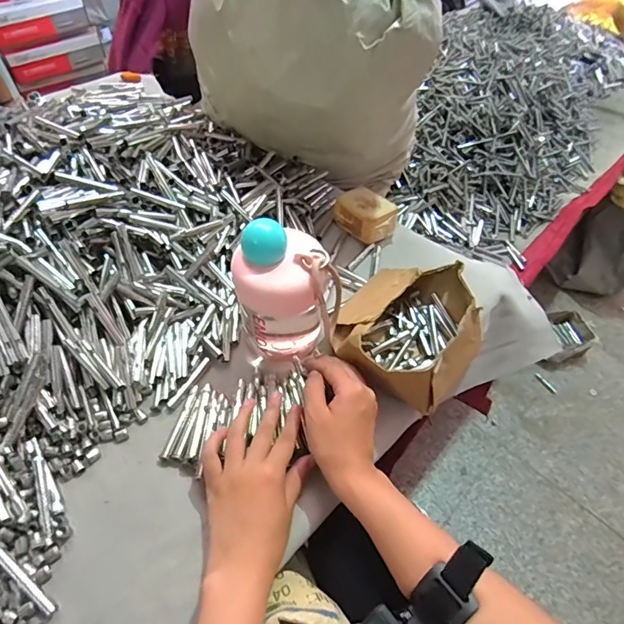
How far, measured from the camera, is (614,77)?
60.93 inches

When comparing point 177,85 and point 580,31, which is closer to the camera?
point 177,85

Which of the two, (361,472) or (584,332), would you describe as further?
(584,332)

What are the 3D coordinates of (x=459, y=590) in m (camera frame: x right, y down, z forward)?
(0.101, 0.189, 0.304)

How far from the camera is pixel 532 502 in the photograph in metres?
1.078

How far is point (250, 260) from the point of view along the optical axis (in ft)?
1.360

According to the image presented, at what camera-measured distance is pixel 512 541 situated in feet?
3.297

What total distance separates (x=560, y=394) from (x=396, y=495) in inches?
43.78

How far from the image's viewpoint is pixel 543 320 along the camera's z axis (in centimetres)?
63.9

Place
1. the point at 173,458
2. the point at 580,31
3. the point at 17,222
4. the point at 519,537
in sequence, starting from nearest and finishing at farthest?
the point at 173,458
the point at 17,222
the point at 519,537
the point at 580,31

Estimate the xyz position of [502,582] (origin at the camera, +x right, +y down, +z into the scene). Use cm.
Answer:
(13.4, 19.0, 31.4)

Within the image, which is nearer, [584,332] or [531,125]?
[531,125]

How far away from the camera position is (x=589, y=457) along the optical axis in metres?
1.164

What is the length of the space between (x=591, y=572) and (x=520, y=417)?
37.0 centimetres

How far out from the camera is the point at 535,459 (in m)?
1.139

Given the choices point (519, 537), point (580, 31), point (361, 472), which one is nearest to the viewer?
point (361, 472)

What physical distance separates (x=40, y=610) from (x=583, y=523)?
1131 millimetres

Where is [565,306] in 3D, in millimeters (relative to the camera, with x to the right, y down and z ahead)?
(852, -18, 1506)

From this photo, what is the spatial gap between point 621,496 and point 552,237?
663mm

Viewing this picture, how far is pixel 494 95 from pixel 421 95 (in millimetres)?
187

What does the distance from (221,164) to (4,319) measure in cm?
35.0

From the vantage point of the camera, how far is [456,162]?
97.0 cm

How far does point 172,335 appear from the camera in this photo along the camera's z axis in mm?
495
